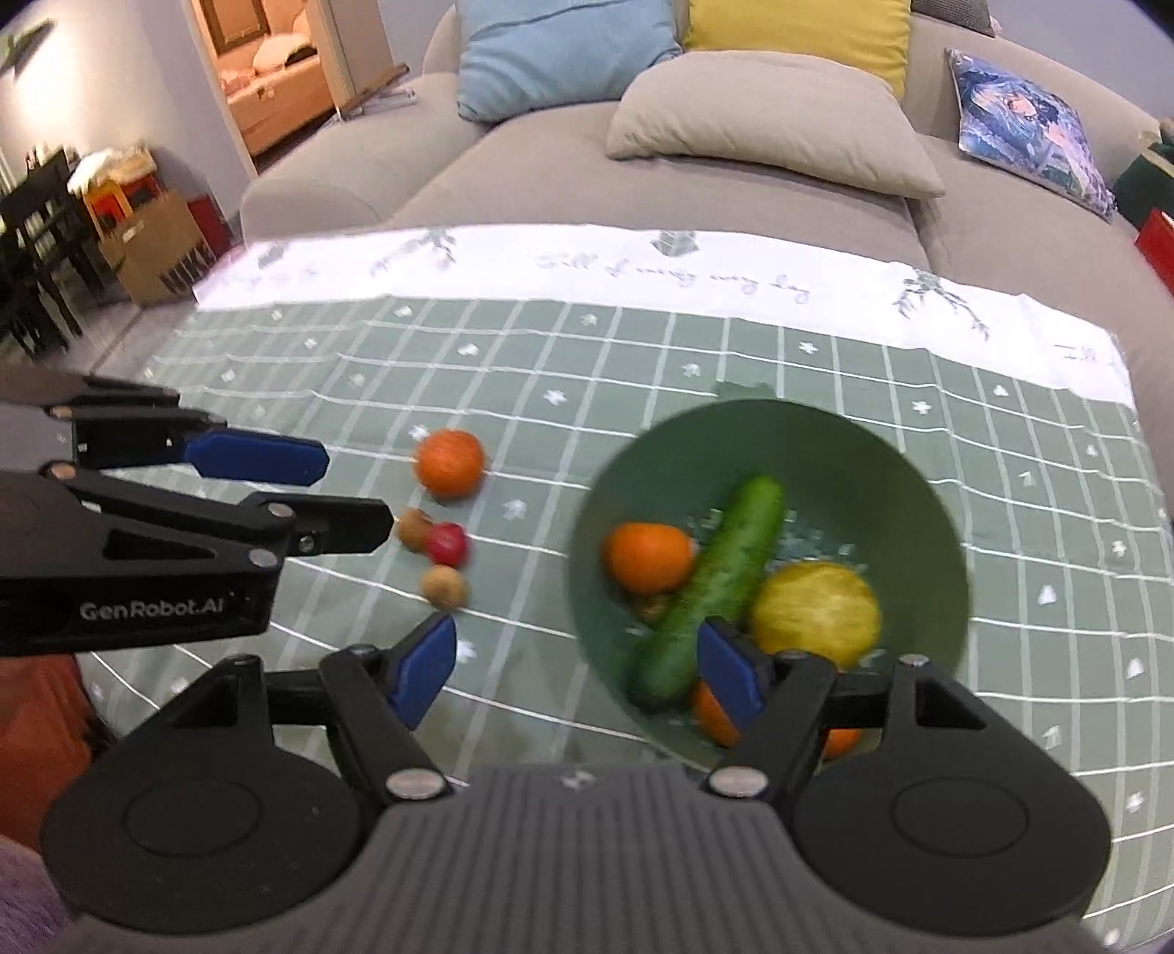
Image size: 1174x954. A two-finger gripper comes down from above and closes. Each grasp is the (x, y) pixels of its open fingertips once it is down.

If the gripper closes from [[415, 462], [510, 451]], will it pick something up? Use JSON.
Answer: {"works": true}

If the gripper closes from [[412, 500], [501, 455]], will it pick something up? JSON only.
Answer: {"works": true}

